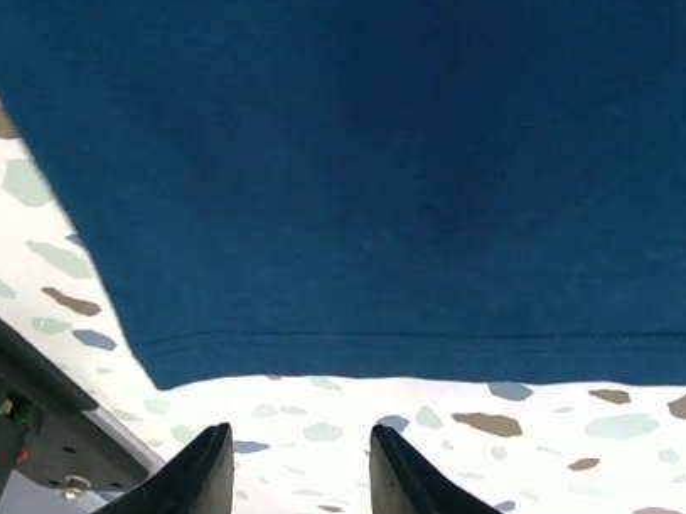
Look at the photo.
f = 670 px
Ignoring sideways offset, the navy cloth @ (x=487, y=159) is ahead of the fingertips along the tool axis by 4 cm.
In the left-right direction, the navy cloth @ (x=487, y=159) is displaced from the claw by 4 cm right.
